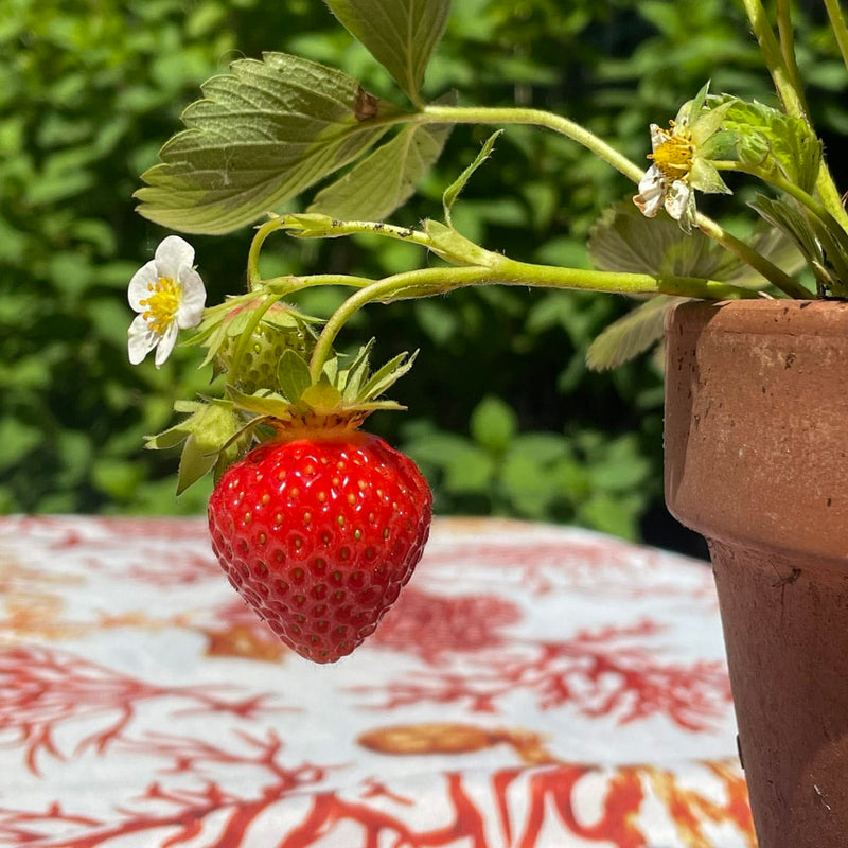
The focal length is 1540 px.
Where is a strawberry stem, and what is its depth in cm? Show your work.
Position in the image: (513, 277)
Edge pixels: (332, 315), (758, 293)
Span in pixels = √((758 − 332)² + (315 − 293)²) = 427 px
True span ≈ 6.3 cm
Depth = focal length × true span ÷ span in pixels = 1540 × 6.3 ÷ 427 = 22.7 cm
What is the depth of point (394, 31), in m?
0.248
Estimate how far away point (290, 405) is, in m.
0.227
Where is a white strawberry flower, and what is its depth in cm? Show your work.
Position in the image: (685, 160)
Edge pixels: (651, 217), (708, 85)
Span in pixels = √((708 − 651)² + (217 − 85)²) = 144 px
True span ≈ 2.1 cm
Depth = focal length × true span ÷ span in pixels = 1540 × 2.1 ÷ 144 = 22.5 cm
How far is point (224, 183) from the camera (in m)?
0.243
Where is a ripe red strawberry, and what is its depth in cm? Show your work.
Position in the image: (321, 535)
Edge pixels: (296, 650), (345, 429)
Span in pixels = √((345 − 296)² + (650 − 429)²) = 226 px
True span ≈ 3.3 cm
Depth = focal length × true span ÷ span in pixels = 1540 × 3.3 ÷ 226 = 22.5 cm
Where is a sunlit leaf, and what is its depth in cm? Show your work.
Position in the image: (259, 142)
Edge pixels: (140, 210), (360, 87)
Span in pixels = √((360 − 140)² + (210 − 87)²) = 252 px
True span ≈ 4.0 cm
Depth = focal length × true span ÷ span in pixels = 1540 × 4.0 ÷ 252 = 24.4 cm
